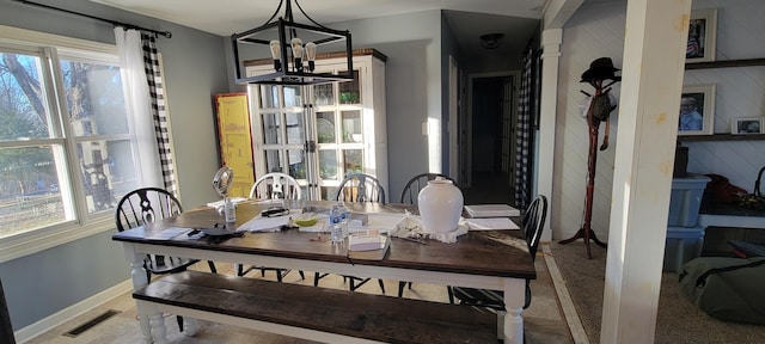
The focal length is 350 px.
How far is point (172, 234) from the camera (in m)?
1.882
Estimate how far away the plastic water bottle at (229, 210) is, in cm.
202.5
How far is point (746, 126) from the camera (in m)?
2.787
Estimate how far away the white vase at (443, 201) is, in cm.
164.6
